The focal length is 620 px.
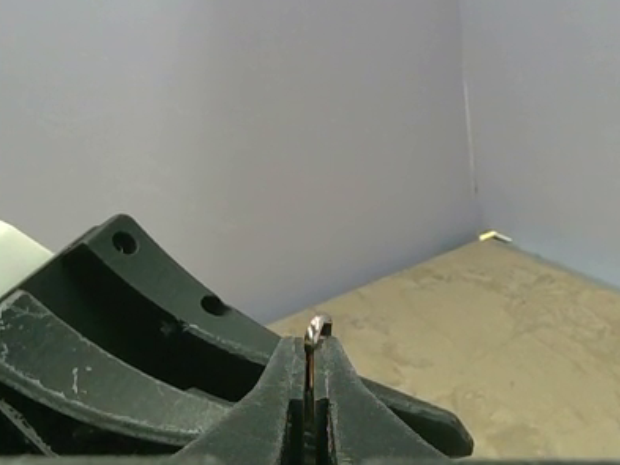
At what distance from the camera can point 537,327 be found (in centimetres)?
63.1

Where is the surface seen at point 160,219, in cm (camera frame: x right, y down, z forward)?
(-17.2, -1.4, 71.6)

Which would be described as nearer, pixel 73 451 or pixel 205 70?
pixel 73 451

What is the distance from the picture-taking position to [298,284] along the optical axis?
2.662 ft

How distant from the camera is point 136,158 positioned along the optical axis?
690 mm

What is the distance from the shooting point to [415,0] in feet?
2.573

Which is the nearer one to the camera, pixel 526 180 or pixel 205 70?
pixel 205 70

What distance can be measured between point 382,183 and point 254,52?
0.781 ft

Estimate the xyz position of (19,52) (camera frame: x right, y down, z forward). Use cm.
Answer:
(-28.4, -17.5, 62.0)

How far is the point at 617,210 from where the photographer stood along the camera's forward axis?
677 millimetres

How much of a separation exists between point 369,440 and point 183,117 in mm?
654

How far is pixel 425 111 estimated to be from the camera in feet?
2.721

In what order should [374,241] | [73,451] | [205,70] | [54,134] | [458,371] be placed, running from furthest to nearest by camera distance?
[374,241] → [205,70] → [54,134] → [458,371] → [73,451]

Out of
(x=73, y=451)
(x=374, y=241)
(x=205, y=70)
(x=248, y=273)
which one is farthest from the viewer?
(x=374, y=241)

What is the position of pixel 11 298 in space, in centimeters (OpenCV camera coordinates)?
(-7.5, 1.7, 15.5)

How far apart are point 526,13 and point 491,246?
293mm

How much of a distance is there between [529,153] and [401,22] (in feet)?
0.742

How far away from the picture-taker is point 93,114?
26.02 inches

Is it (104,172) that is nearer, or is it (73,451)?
(73,451)

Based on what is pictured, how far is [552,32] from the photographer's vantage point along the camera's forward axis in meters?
0.689

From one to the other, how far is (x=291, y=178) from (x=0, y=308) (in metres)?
0.629

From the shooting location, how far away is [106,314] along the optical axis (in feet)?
0.580

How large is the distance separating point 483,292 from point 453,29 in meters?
0.344
